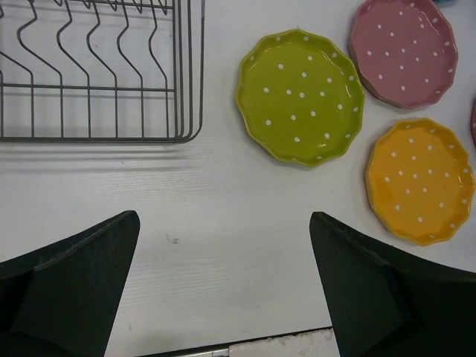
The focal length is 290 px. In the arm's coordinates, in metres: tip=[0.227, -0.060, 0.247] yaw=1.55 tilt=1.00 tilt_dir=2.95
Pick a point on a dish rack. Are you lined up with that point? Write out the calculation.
Dish rack: at (97, 71)
Where the gripper would land if lowered straight down: (186, 212)
Gap right in the image ≈ -0.115 m
Gap up in the image ≈ 0.175 m
Image right, in the arm's axes = (cos(yaw), sin(yaw)) = (cos(1.55), sin(1.55)) = (0.021, 1.000)
Image up, in the arm's axes = (-sin(yaw), cos(yaw)) = (-1.000, 0.021)
Move = gap right * image right + gap up * image up = -0.115 * (0.021, 1.000) + 0.175 * (-1.000, 0.021) = (-0.177, -0.111) m
Target = tip + move = (0.227, -0.060) + (-0.177, -0.111) = (0.050, -0.171) m
Distance to move = sqrt((-0.177)^2 + (-0.111)^2) = 0.209 m
Lined up (within 0.02 m)? 0.209 >= 0.02, so no
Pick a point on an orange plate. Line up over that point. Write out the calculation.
Orange plate: at (419, 178)
Where the gripper would land if lowered straight down: (186, 212)
Gap right in the image ≈ 0.356 m
Gap up in the image ≈ 0.053 m
Image right, in the arm's axes = (cos(yaw), sin(yaw)) = (cos(1.55), sin(1.55)) = (0.021, 1.000)
Image up, in the arm's axes = (-sin(yaw), cos(yaw)) = (-1.000, 0.021)
Move = gap right * image right + gap up * image up = 0.356 * (0.021, 1.000) + 0.053 * (-1.000, 0.021) = (-0.046, 0.357) m
Target = tip + move = (0.227, -0.060) + (-0.046, 0.357) = (0.181, 0.297) m
Distance to move = sqrt((-0.046)^2 + 0.357^2) = 0.360 m
Lined up to begin with (within 0.02 m)? 0.360 >= 0.02, so no
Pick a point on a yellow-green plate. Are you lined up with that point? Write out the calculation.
Yellow-green plate: at (300, 92)
Where the gripper would land if lowered straight down: (186, 212)
Gap right in the image ≈ 0.155 m
Gap up in the image ≈ 0.170 m
Image right, in the arm's axes = (cos(yaw), sin(yaw)) = (cos(1.55), sin(1.55)) = (0.021, 1.000)
Image up, in the arm's axes = (-sin(yaw), cos(yaw)) = (-1.000, 0.021)
Move = gap right * image right + gap up * image up = 0.155 * (0.021, 1.000) + 0.170 * (-1.000, 0.021) = (-0.167, 0.159) m
Target = tip + move = (0.227, -0.060) + (-0.167, 0.159) = (0.060, 0.099) m
Distance to move = sqrt((-0.167)^2 + 0.159^2) = 0.231 m
Lined up (within 0.02 m)? 0.231 >= 0.02, so no
